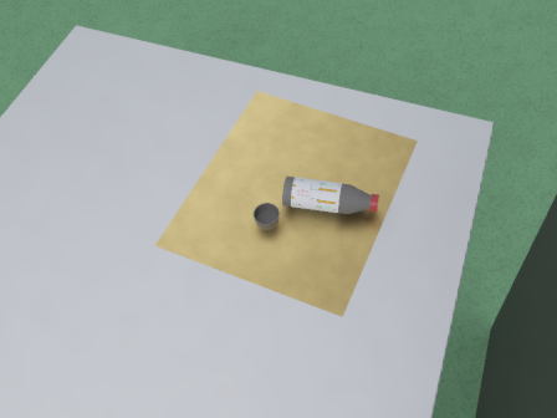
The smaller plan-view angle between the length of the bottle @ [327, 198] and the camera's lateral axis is 11°.
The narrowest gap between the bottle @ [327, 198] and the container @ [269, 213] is 1.1 cm.
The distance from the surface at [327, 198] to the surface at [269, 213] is 10.9 cm.
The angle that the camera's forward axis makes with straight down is 34°.
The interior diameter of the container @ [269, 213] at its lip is 4.1 cm.
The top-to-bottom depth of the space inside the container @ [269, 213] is 1.8 cm.
